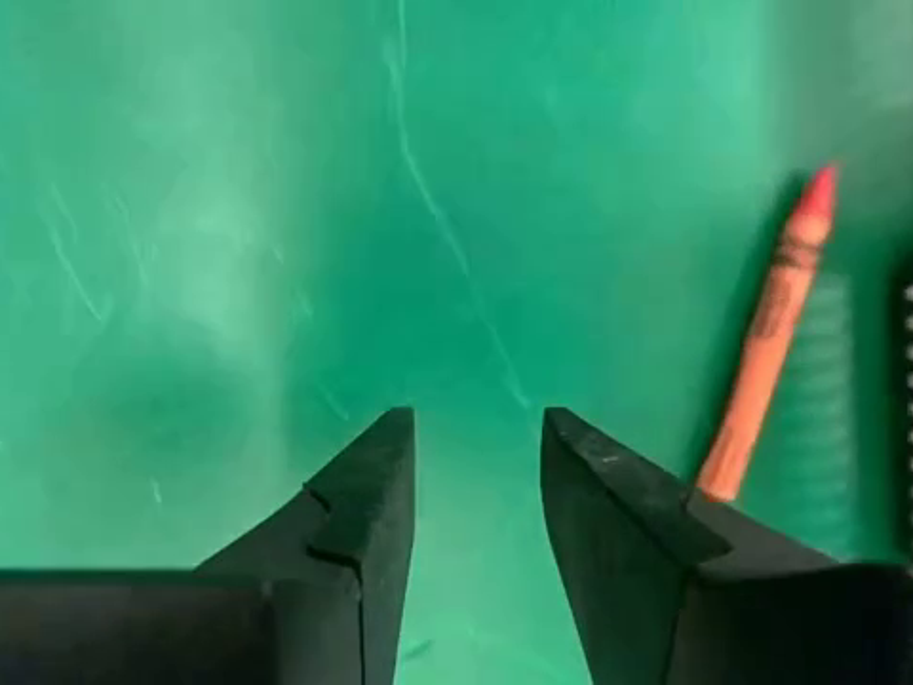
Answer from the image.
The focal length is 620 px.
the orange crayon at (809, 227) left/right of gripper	right
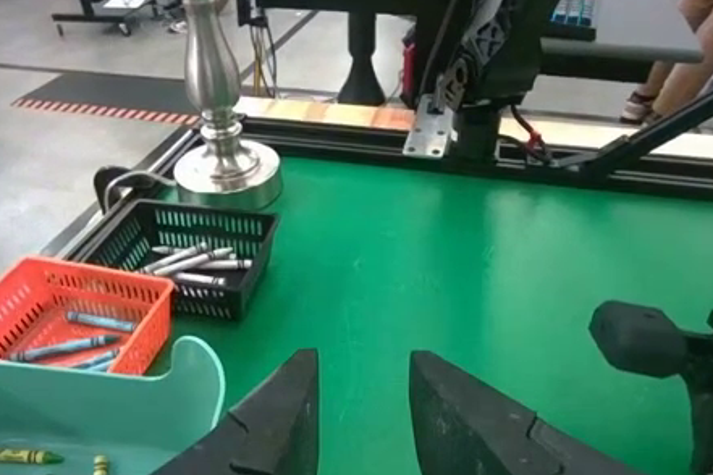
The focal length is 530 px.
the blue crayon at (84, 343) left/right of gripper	left
